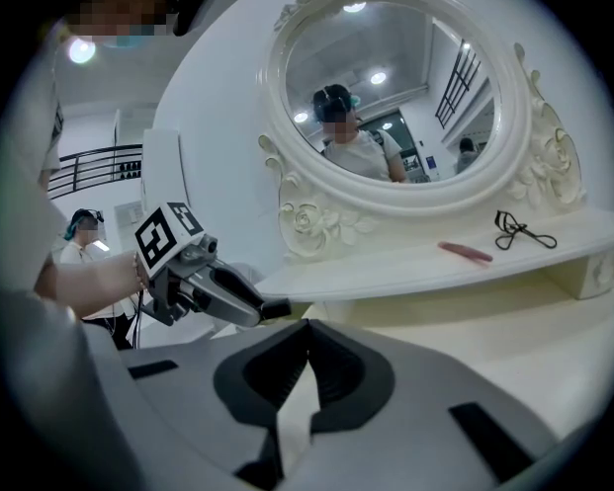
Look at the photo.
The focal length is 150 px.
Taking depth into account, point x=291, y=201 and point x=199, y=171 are 65.8 centimeters apart.
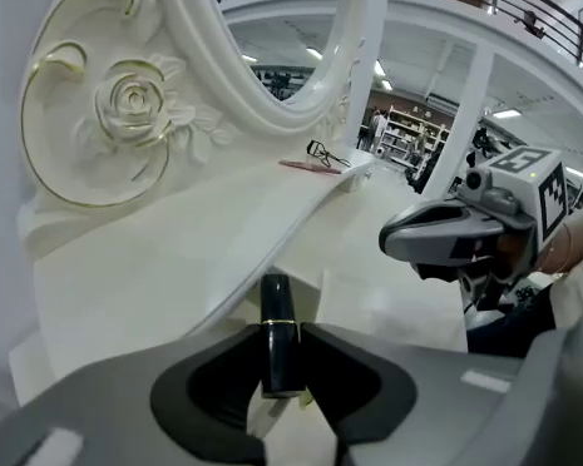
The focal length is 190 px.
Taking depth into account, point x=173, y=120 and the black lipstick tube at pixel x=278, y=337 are 19.6 centimeters apart.
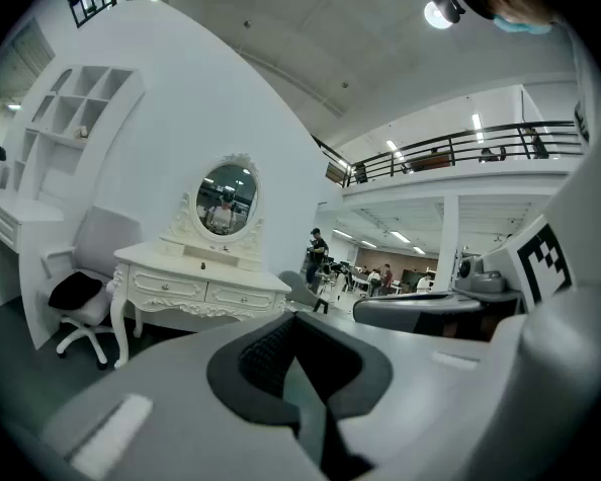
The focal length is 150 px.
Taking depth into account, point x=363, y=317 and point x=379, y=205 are 375.0 centimeters apart.
